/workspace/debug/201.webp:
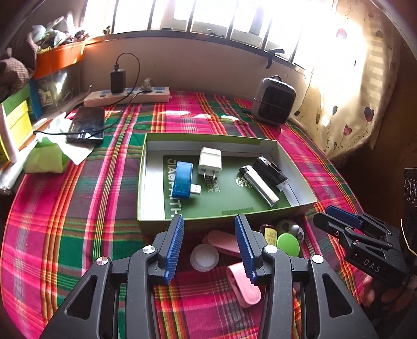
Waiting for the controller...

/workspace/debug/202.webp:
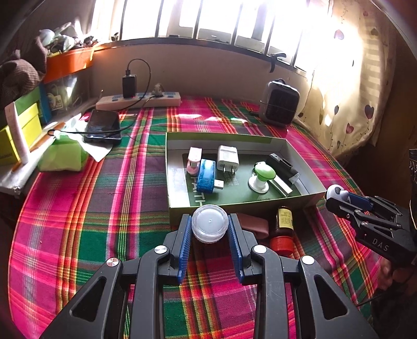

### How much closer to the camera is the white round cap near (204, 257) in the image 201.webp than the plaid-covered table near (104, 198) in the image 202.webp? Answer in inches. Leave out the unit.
1.5

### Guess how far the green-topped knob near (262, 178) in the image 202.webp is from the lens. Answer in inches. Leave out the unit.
8.4

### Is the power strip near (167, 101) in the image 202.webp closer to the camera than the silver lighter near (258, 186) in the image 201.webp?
no

